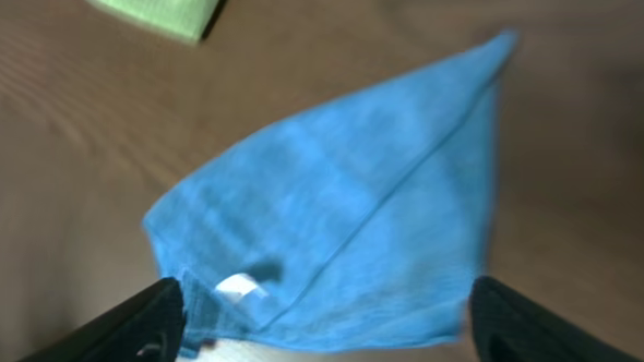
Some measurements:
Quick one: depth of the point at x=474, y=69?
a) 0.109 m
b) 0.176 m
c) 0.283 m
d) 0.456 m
c) 0.283 m
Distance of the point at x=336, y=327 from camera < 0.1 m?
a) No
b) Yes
a) No
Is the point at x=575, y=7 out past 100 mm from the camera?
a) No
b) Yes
b) Yes
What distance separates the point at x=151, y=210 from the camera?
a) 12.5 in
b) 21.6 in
a) 12.5 in
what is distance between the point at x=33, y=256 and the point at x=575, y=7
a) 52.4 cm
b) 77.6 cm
a) 52.4 cm
